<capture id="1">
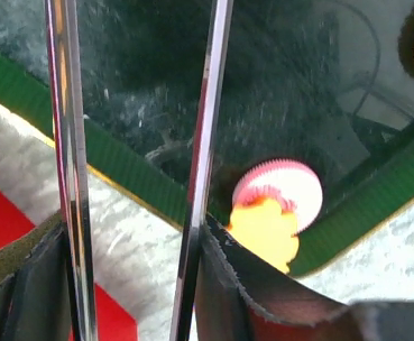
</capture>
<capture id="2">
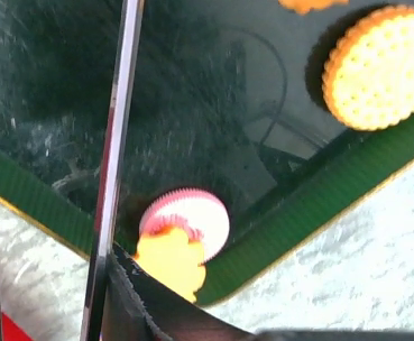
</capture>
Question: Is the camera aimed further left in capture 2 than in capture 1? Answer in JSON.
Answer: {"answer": "no"}

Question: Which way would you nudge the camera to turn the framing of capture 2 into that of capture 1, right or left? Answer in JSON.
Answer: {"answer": "left"}

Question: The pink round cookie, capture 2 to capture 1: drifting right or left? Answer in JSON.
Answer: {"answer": "right"}

